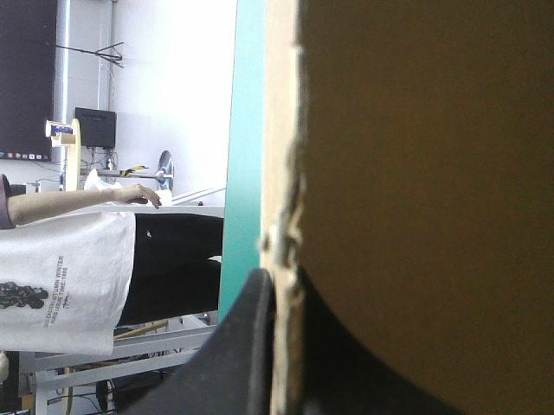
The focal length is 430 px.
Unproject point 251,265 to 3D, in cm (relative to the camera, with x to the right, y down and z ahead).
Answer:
(-2.8, 10.0, 53.6)

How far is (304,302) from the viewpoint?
0.094m

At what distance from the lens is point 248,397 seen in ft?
0.202

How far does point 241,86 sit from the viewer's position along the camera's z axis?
0.572 metres

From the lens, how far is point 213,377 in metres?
0.068

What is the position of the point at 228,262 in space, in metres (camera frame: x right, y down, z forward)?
(-0.063, 0.106, 0.595)

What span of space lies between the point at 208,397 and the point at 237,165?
1.713 ft

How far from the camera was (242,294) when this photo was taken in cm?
10.0

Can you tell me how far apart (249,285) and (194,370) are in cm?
3.4

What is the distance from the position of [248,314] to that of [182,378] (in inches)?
0.94

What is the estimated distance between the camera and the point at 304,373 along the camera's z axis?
0.228 feet

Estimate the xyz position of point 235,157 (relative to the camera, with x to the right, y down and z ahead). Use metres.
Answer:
(-0.052, -0.039, 0.585)

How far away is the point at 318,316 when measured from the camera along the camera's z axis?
0.290ft

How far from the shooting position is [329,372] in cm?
6.9

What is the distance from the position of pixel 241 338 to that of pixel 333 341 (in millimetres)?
17

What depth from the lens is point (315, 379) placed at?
0.219ft

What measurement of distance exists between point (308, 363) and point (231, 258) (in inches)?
20.61

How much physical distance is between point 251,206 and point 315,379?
0.475 meters
